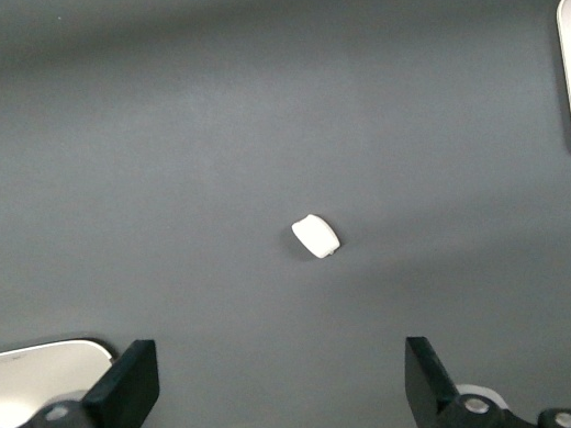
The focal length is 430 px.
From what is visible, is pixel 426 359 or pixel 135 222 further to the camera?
pixel 135 222

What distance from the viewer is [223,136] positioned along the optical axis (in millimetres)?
559

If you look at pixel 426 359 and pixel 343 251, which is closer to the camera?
pixel 426 359

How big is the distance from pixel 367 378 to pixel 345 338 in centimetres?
6.6

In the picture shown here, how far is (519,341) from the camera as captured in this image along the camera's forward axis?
571 mm

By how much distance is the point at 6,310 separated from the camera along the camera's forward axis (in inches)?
24.11

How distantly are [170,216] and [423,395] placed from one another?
0.496 metres

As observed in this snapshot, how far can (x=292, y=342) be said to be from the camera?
59.3 cm

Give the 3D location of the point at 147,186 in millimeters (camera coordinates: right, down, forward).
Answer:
(-182, -37, 574)

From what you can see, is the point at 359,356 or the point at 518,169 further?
the point at 359,356

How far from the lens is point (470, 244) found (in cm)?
55.7

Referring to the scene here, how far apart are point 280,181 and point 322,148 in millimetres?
70

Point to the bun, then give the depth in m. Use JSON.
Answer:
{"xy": [314, 235], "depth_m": 0.549}

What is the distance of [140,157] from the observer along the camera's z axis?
0.570m

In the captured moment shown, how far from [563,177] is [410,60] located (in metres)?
0.255

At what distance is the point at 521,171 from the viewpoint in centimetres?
53.9

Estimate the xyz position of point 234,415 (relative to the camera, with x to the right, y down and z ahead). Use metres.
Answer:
(-0.072, 0.287, 0.614)

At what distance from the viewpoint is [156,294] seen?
23.45 inches
